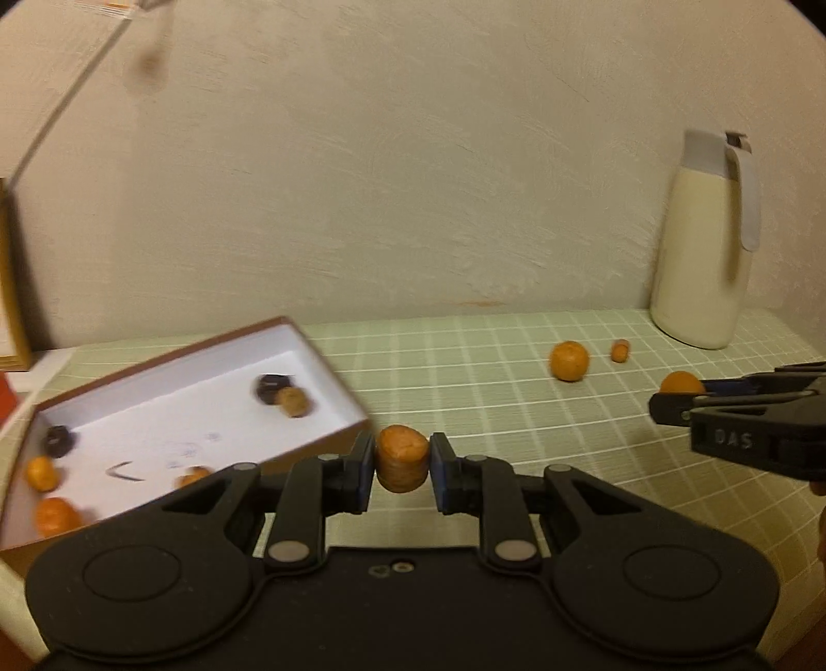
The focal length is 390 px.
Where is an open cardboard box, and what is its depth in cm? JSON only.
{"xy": [330, 444], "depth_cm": 24.4}
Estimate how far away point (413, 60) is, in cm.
34.9
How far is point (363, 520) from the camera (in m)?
0.24
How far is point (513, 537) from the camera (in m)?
0.06
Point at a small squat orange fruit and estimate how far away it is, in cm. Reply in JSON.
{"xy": [401, 464], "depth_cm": 13.3}
